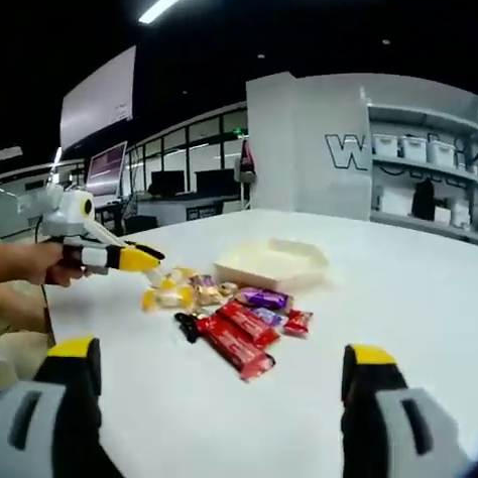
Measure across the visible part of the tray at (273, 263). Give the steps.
Actual size ~ 19.1 cm
Edge pixels: (218, 260), (328, 271)
Apparent size = sqrt((328 - 218)**2 + (271 - 260)**2) = 111 px
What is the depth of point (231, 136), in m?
3.453
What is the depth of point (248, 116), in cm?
252.3
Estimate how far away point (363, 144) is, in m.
1.924
